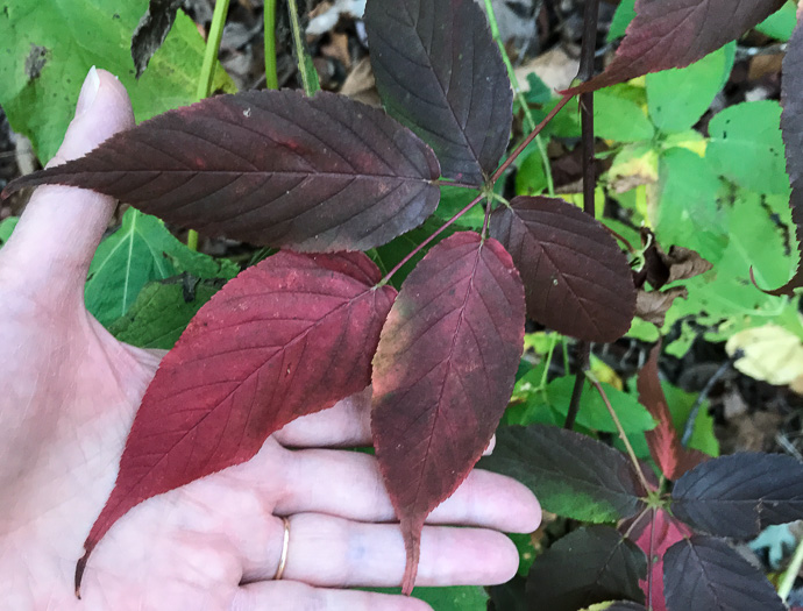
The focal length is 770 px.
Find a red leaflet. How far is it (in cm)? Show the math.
Location: (445, 375)
Edges: (403, 588), (476, 235)
Apparent size = √((476 - 403)² + (588 - 235)²) = 360 px
Real size ≈ 8.8 cm
Depth = focal length × real size / apparent size = 770 × 8.8 / 360 = 18.8 cm
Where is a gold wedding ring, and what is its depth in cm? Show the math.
Location: (283, 549)
Edges: (277, 580), (288, 519)
Apparent size = √((288 - 277)² + (580 - 519)²) = 62 px
Real size ≈ 2.1 cm
Depth = focal length × real size / apparent size = 770 × 2.1 / 62 = 26.1 cm
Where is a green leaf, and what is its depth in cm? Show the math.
Location: (568, 471)
Edges: (496, 443), (642, 503)
Apparent size = √((642 - 496)² + (503 - 443)²) = 158 px
Real size ≈ 5.0 cm
Depth = focal length × real size / apparent size = 770 × 5.0 / 158 = 24.4 cm
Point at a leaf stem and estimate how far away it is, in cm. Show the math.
Location: (620, 432)
Edges: (590, 374), (648, 490)
Apparent size = √((648 - 590)² + (490 - 374)²) = 130 px
Real size ≈ 4.2 cm
Depth = focal length × real size / apparent size = 770 × 4.2 / 130 = 24.9 cm
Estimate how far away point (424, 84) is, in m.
0.194
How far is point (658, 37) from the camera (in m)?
0.170
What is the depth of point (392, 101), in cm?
19.7
